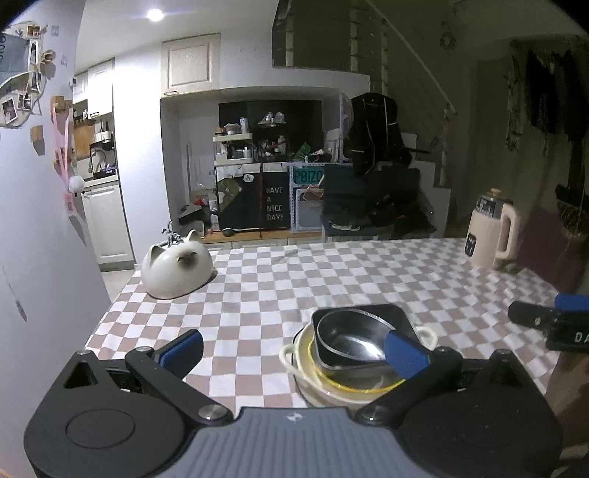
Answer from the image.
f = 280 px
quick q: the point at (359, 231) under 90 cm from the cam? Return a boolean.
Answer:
false
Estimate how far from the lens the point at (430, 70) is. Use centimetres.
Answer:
I'd say 178.1 cm.
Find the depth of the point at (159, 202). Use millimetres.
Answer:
Roughly 2017 mm.
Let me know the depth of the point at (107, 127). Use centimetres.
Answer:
183.4 cm, roughly.
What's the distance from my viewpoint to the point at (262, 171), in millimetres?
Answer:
Roughly 2132 mm from the viewpoint.
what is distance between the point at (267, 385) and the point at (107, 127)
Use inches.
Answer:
About 104.6 in, straight-line.
